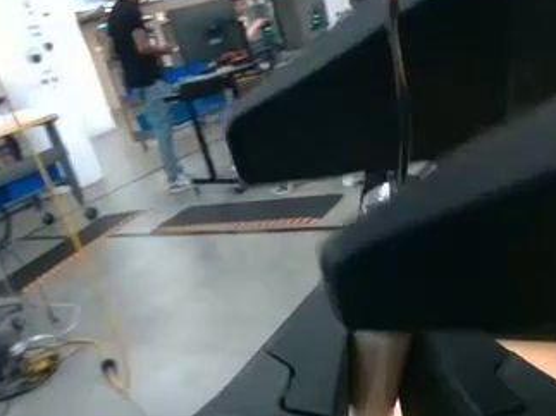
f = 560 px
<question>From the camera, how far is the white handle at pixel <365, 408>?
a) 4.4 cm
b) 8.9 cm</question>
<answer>b) 8.9 cm</answer>
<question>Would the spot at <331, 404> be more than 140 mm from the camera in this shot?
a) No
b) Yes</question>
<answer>a) No</answer>
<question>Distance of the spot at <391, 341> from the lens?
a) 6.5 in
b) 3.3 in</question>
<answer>b) 3.3 in</answer>
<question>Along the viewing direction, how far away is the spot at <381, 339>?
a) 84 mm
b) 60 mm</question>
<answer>a) 84 mm</answer>
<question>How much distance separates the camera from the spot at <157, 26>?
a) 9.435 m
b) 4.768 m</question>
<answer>b) 4.768 m</answer>
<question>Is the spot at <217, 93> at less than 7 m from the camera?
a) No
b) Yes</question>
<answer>b) Yes</answer>
